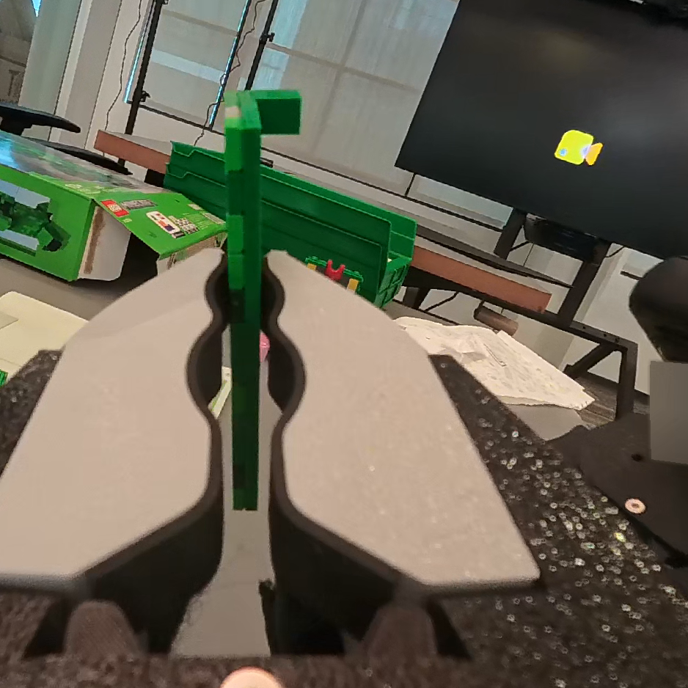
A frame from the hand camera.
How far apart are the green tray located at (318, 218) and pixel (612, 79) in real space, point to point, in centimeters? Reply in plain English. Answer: From the green tray located at (318, 218) to pixel (612, 79) it is 263.9cm.
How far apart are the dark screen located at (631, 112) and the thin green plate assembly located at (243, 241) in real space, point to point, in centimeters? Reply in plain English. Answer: From the dark screen located at (631, 112) to the thin green plate assembly located at (243, 241) it is 312.2cm.
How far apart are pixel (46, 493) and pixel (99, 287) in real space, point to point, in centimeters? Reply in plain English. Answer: From pixel (46, 493) to pixel (99, 287) it is 46.2cm.
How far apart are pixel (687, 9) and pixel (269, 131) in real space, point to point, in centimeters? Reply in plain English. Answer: From pixel (687, 9) to pixel (269, 131) it is 312.6cm.
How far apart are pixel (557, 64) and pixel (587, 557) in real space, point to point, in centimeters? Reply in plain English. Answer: From pixel (557, 64) to pixel (587, 557) it is 309.6cm.
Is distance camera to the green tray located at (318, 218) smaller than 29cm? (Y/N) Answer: N
